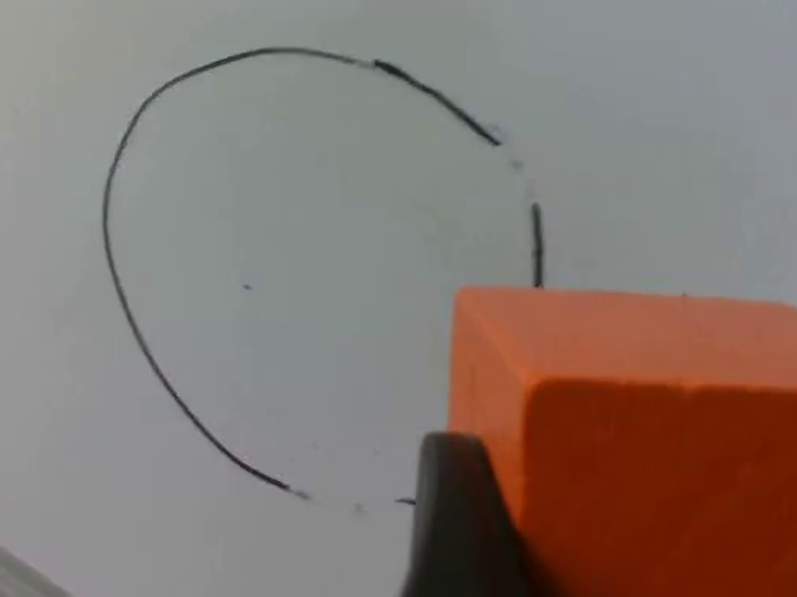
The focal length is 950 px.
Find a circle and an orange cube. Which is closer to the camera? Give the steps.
Circle: at (316, 270), depth ≈ 29.4 cm
Orange cube: at (661, 441), depth ≈ 9.0 cm
Depths: 9.0 < 29.4
Closer: orange cube
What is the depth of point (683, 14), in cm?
29.4
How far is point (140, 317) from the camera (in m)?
0.30
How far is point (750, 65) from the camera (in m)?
0.29
